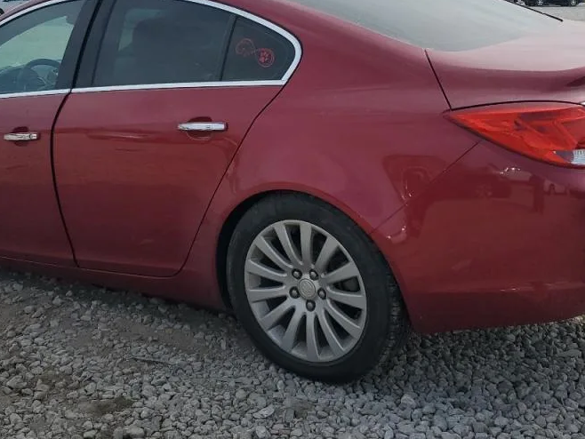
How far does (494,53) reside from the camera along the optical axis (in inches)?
133

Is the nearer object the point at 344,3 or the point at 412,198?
the point at 412,198

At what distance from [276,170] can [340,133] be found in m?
0.29

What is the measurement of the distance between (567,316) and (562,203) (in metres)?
0.46

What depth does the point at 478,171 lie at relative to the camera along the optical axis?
10.1 feet

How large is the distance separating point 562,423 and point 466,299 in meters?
0.57

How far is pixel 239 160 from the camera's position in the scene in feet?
11.6

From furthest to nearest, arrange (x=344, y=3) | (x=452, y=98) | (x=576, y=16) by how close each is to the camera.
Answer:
(x=576, y=16) > (x=344, y=3) > (x=452, y=98)

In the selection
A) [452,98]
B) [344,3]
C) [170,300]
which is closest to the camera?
[452,98]

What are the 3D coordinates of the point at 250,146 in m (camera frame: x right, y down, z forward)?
(-0.16, -0.28, 3.50)

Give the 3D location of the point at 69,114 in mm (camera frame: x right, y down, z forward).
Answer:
(-999, -473, 4071)

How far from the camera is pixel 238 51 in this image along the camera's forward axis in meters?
3.66

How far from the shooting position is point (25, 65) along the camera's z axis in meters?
4.37

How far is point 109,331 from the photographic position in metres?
4.18

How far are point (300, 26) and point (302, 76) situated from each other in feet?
0.74

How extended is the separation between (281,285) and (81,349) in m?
1.03

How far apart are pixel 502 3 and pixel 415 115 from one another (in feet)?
5.31

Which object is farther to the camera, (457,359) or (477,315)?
(457,359)

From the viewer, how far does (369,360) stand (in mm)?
3427

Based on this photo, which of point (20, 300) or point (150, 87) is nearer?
point (150, 87)

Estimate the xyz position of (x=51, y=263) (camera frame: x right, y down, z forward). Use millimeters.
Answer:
(-1155, 210, 4373)

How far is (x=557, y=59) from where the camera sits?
3.28 meters

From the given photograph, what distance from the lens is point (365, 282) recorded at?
3.33 meters
